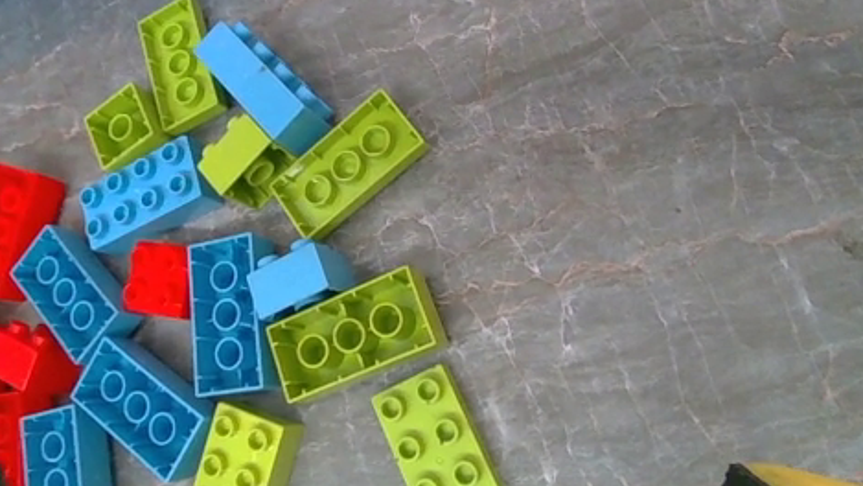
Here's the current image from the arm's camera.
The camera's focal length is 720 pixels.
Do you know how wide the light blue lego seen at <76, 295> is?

Roughly 0.037 m.

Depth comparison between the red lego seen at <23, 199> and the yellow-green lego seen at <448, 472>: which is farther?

The red lego.

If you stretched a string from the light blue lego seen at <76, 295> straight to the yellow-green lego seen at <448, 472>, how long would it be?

Roughly 0.184 m.

